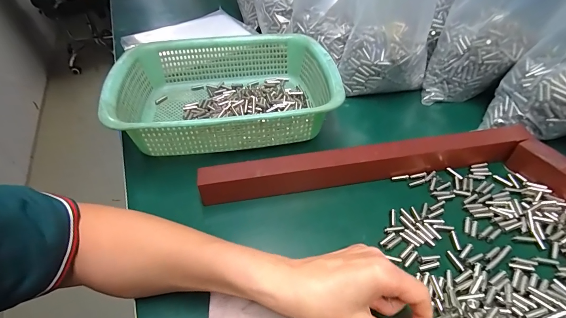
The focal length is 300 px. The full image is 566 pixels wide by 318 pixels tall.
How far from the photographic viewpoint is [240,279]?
224 mm

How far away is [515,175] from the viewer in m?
0.360

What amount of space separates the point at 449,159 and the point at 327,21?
0.313 meters

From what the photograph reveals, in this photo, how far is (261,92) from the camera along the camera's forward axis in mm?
475

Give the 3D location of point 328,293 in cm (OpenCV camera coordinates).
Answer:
(3.3, 9.6, 21.4)

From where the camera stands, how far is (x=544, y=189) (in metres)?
0.332

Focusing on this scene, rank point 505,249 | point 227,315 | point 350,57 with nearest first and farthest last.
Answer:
1. point 227,315
2. point 505,249
3. point 350,57

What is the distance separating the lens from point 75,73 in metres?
2.162

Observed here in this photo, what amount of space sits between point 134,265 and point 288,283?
0.128 metres

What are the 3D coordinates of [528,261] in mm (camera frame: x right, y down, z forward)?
(232, 97, 283)

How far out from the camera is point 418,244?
299 mm

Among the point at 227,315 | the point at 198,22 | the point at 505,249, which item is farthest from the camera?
the point at 198,22

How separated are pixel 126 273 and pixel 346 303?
0.584 ft

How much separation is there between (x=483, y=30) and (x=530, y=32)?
57 millimetres

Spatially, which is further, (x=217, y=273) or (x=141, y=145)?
(x=141, y=145)

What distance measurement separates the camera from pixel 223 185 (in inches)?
12.79

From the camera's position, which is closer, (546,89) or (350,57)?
(546,89)

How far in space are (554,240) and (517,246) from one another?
0.038 metres

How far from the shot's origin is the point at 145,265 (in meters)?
0.243

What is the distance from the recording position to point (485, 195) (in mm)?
340

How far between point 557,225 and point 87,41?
2.766m

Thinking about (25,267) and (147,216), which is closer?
(25,267)

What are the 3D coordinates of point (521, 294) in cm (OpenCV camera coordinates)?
(20.9, 11.9, 26.1)
